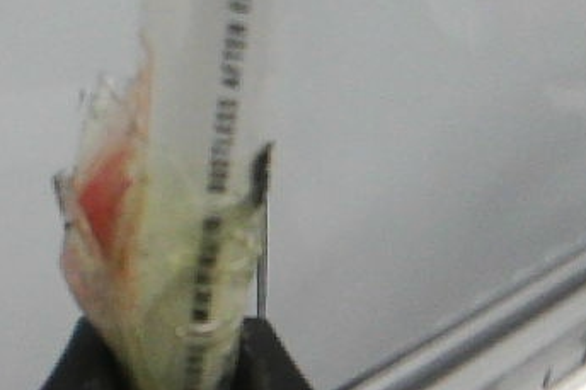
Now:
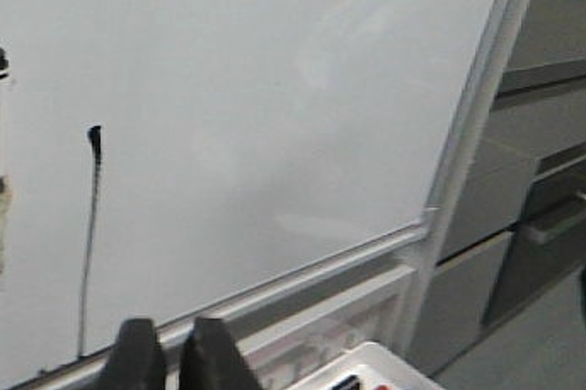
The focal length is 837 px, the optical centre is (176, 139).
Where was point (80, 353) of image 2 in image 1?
out of view
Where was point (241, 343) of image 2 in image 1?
[503, 346]
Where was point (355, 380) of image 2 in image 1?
out of view
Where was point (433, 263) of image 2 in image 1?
out of view
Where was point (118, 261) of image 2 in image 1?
[305, 303]
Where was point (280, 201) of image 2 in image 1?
[560, 167]
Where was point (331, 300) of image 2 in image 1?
out of view
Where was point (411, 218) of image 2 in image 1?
out of view
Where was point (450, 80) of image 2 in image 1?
out of view
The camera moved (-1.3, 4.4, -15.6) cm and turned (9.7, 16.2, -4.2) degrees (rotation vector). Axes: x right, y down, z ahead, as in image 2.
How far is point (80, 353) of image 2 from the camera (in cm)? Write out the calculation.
Same point in image 1: out of view, so can't triangulate
Depth by eye ≈ 44.8 cm
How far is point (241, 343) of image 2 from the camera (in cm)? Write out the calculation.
Same point in image 1: (503, 346)
Lens distortion: small
Corrected for the turn = (503, 346) rotated by (-9.7, -16.2, 4.2) degrees = (241, 501)
Shift in y = 501 - 343 = 158 px
Pixels from centre = 501 - 139 = 362 px
Depth = (focal length × move down - pixels from centre × move ahead) / shift = (837 × 4.4 - 362 × (-15.6)) / 158 = (3682.8 - (-5647.2)) / 158 = 9330 / 158 = 59.1 cm
